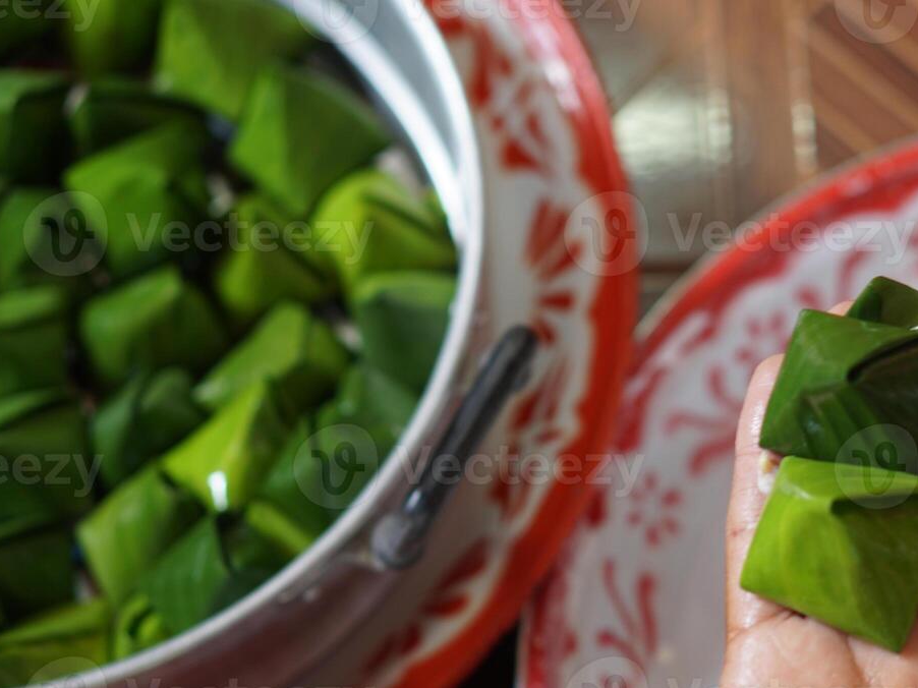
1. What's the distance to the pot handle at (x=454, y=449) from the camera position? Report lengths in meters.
Around 0.575 m
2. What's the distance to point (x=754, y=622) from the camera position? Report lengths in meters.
Around 0.535 m
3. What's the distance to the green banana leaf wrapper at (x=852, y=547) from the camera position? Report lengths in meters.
Around 0.508 m
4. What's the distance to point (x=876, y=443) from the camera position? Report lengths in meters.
Around 0.518 m
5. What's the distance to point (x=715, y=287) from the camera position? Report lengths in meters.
Around 0.696 m
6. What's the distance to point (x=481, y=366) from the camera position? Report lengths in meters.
Around 0.591 m
